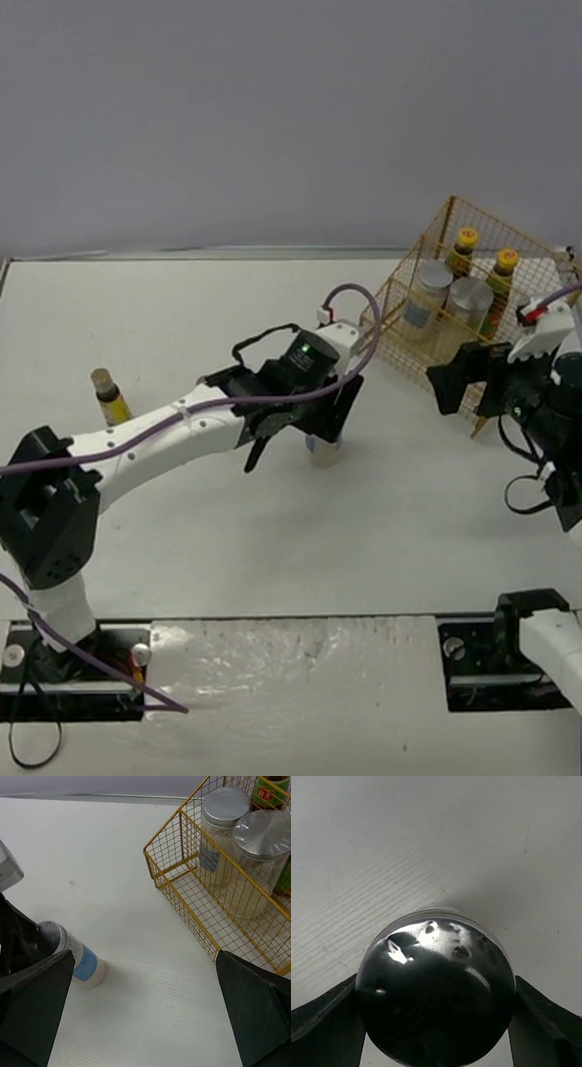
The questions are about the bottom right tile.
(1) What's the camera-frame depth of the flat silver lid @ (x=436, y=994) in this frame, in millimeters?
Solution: Approx. 115 millimeters
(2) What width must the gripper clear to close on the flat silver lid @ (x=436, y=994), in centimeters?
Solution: Approx. 5.6 centimeters
